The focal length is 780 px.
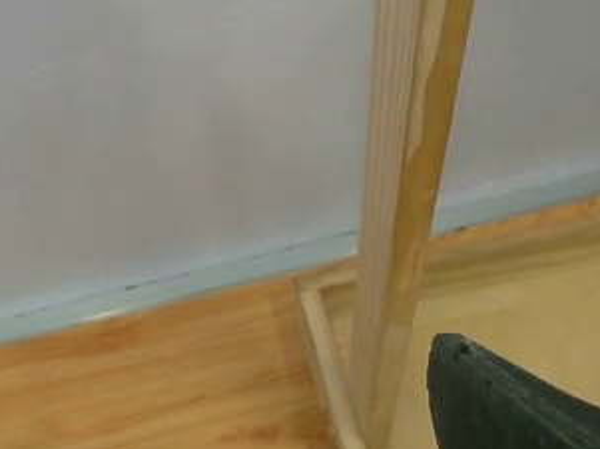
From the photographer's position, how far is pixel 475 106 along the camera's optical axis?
639 mm

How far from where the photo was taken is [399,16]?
27.3 cm

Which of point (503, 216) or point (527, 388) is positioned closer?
point (527, 388)

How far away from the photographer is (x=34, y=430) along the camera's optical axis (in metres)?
0.58

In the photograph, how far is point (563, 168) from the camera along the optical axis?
73.4cm

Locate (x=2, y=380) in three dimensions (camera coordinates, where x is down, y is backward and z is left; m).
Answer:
(0.127, -0.610, 0.243)

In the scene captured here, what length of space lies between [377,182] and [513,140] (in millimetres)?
370

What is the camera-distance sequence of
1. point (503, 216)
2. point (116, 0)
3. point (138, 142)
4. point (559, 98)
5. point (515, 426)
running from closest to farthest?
point (515, 426) < point (116, 0) < point (138, 142) < point (559, 98) < point (503, 216)

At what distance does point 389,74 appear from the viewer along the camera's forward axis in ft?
0.98

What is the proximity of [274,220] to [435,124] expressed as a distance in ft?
1.27

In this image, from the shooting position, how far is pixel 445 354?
14.3 centimetres

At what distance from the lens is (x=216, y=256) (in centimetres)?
68.7

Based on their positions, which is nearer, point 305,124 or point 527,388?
point 527,388

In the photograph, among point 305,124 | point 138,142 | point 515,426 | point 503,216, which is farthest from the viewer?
point 503,216

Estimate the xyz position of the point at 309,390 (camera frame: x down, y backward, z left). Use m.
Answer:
(0.127, -0.602, -0.006)

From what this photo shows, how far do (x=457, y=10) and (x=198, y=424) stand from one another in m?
0.41

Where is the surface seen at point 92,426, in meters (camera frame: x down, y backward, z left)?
(0.156, -0.583, 0.160)

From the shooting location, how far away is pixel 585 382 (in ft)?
1.96

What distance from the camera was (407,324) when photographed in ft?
1.32

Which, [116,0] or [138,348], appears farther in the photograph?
[138,348]

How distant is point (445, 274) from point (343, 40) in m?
0.20

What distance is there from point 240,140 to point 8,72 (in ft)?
0.59

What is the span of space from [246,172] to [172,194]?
0.06 meters
